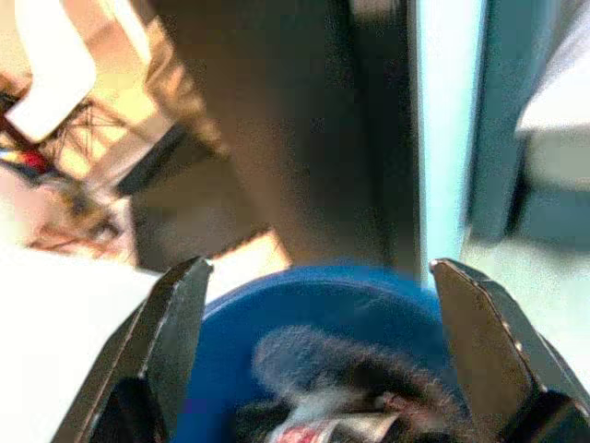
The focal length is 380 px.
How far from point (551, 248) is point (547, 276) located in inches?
3.13

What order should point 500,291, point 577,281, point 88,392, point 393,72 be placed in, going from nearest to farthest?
1. point 88,392
2. point 500,291
3. point 393,72
4. point 577,281

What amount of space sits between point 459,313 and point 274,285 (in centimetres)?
24.6

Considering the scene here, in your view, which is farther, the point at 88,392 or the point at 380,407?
the point at 380,407

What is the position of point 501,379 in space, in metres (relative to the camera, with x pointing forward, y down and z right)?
(0.072, 0.031, 0.040)

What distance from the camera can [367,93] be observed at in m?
0.31

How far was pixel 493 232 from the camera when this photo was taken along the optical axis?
870mm

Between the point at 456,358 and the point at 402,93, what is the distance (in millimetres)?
251

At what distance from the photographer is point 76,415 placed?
0.06 meters

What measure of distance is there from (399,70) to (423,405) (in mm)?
280

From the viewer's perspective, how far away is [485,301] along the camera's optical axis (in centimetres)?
8.0

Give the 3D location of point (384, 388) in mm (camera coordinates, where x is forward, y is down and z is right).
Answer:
(347, 156, 81)

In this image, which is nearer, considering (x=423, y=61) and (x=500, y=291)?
(x=500, y=291)

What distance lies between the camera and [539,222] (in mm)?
855

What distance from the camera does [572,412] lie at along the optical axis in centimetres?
6.2

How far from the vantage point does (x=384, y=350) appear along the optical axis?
0.33m

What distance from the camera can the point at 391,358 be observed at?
32.7 cm

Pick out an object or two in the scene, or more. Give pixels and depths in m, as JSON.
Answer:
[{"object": "bucket", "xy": [304, 315], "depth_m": 0.342}]
